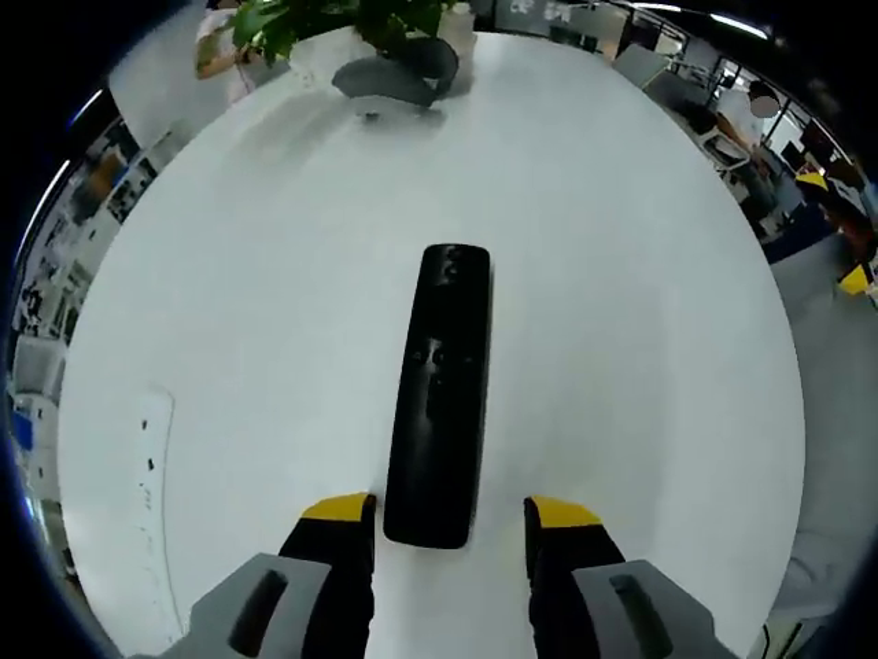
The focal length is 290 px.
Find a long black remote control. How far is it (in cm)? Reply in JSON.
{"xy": [443, 380], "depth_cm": 12.5}
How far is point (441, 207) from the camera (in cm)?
18.2
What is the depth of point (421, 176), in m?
0.195
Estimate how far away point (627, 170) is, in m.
0.209
